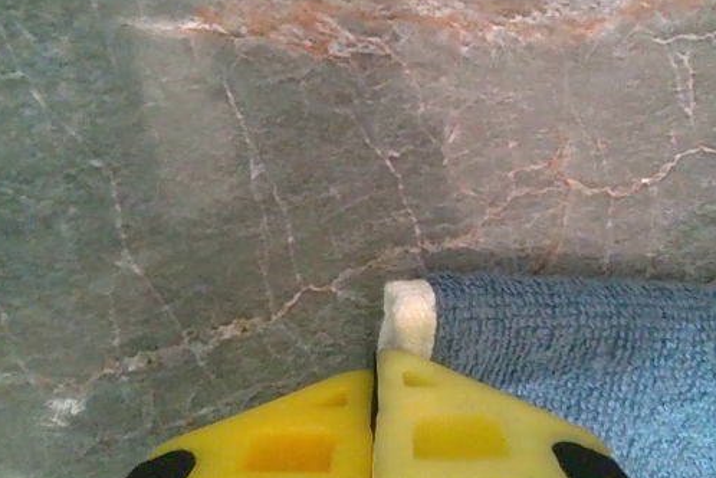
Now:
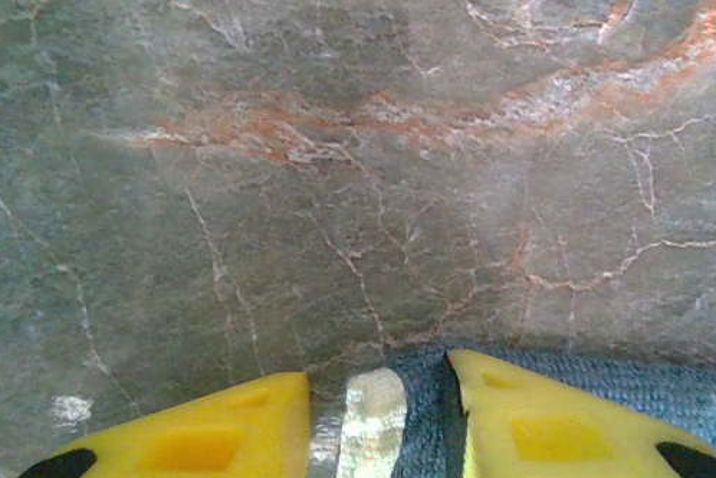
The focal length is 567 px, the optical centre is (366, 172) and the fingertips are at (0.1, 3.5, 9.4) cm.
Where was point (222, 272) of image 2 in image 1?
[258, 170]
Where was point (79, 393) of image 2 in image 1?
[112, 295]
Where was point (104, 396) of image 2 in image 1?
[136, 299]
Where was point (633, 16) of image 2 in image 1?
out of view
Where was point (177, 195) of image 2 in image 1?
[215, 88]
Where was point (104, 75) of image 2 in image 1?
out of view
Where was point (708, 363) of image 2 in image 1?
out of view
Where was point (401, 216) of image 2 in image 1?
[441, 115]
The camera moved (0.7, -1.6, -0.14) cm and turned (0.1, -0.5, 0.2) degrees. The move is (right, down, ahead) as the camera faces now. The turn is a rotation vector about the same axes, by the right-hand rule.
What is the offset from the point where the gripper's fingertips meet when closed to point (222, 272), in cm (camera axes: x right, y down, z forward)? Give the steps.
Match in image 1: (258, 170)
Lens distortion: small
With the camera's turn undone = (258, 170) rotated by (-0.1, 0.5, -0.2) degrees = (263, 171)
Parallax in y = 171 - 272 = -101 px
Pixels from centre = 171 - 172 = -1 px
Depth = (focal length · move down - pixels from centre · move ahead) / parallax = (567 · (-1.6) - (-1) · (-0.14)) / (-101) = (-907.2 - 0.14) / (-101) = -907.34 / (-101) = 9.0 cm
Right of the camera = (x - centre x) · depth / focal length = (222 - 366) · 9.0 / 567 = -2.3 cm
Down from the camera = (y - centre y) · depth / focal length = (272 - 172) · 9.0 / 567 = 1.6 cm
From the fingertips = (right, down, depth) - fingertips = (-2.3, 1.6, 9.0) - (0.1, 3.5, 9.4) = (-2.4, -1.9, -0.4) cm
Between the fingers? no
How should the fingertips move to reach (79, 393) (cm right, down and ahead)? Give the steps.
Match in image 1: (112, 295)
Lens distortion: small
With the camera's turn undone = (112, 295) rotated by (-0.1, 0.5, -0.2) degrees = (118, 296)
Parallax in y = 296 - 393 = -97 px
Pixels from centre = 296 - 172 = 124 px
Depth = (focal length · move down - pixels from centre · move ahead) / parallax = (567 · (-1.6) - 124 · (-0.14)) / (-97) = (-907.2 - (-17.36)) / (-97) = -889.84 / (-97) = 9.2 cm
Right of the camera = (x - centre x) · depth / focal length = (79 - 366) · 9.2 / 567 = -4.7 cm
Down from the camera = (y - centre y) · depth / focal length = (393 - 172) · 9.2 / 567 = 3.6 cm
From the fingertips = (right, down, depth) - fingertips = (-4.7, 3.6, 9.2) - (0.1, 3.5, 9.4) = (-4.8, 0.1, -0.2) cm
Between the fingers? maybe
